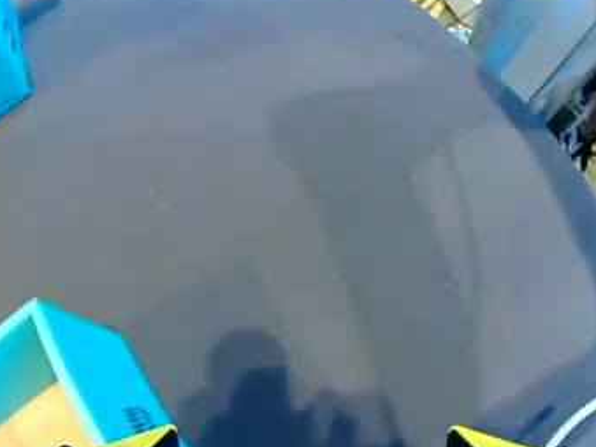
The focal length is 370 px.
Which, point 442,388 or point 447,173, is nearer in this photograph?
point 442,388

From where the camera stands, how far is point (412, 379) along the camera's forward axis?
1.037 ft

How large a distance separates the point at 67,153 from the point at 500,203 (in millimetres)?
531

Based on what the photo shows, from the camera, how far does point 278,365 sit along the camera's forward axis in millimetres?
313

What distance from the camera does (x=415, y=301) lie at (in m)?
0.348

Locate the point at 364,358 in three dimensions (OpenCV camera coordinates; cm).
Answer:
(6.1, 12.2, 32.1)

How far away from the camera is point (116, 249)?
0.347 m

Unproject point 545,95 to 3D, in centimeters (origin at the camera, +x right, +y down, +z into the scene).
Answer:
(62.6, -36.5, 77.3)

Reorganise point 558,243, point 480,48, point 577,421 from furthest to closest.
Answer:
point 480,48, point 558,243, point 577,421

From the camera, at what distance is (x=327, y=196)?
389 millimetres

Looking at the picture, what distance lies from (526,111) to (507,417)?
45.0 cm

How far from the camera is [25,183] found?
1.224ft

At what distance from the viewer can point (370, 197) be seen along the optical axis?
0.393m

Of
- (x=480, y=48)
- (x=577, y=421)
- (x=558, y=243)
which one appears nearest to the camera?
(x=577, y=421)

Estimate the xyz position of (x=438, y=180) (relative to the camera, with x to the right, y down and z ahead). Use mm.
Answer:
(162, -54, 412)

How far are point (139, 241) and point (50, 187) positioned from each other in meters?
0.153

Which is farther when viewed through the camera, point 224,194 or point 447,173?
point 447,173

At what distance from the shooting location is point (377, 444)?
288 millimetres

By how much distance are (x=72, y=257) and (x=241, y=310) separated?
192mm

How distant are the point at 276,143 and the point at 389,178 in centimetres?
13.0

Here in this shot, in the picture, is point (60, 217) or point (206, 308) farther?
point (60, 217)

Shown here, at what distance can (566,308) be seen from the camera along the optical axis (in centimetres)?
36.0

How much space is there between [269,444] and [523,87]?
3.149ft
